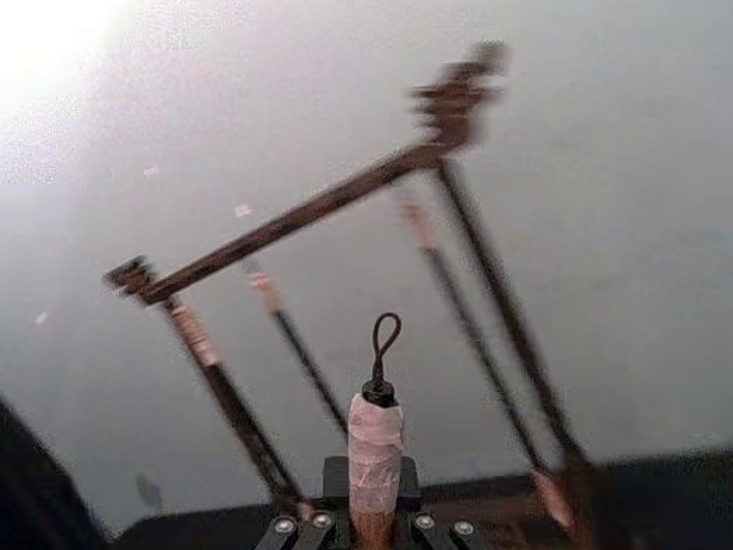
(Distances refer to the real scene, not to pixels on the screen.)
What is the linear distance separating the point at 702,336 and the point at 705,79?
0.191m

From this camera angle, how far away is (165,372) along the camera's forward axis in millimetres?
709

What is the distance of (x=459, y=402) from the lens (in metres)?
0.547

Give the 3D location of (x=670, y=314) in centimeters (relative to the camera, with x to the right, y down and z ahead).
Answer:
(23.6, 3.1, 43.4)

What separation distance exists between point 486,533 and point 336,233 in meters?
0.284

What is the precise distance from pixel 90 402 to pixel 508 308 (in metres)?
0.732

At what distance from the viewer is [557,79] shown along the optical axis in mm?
397

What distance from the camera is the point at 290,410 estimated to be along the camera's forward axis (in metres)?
0.648

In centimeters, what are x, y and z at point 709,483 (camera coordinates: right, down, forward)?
(26.8, 16.3, 43.0)

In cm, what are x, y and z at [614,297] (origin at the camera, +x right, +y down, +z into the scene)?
(19.8, 1.8, 44.6)

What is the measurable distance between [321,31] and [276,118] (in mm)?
85

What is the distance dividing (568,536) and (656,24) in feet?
1.092

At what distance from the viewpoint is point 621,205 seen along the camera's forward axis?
16.34 inches

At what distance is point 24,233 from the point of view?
69.9 cm

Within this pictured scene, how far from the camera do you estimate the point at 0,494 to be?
0.866 m

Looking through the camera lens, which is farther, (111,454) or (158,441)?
(111,454)

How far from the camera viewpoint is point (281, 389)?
2.099ft

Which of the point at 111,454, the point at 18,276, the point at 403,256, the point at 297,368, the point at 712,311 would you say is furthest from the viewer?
the point at 111,454

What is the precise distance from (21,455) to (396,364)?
0.737 meters

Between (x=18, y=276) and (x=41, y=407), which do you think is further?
(x=41, y=407)

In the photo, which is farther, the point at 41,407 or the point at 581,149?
the point at 41,407

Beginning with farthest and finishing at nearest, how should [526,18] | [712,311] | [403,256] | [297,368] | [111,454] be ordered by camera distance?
1. [111,454]
2. [297,368]
3. [403,256]
4. [712,311]
5. [526,18]

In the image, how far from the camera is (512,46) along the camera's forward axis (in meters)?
0.399
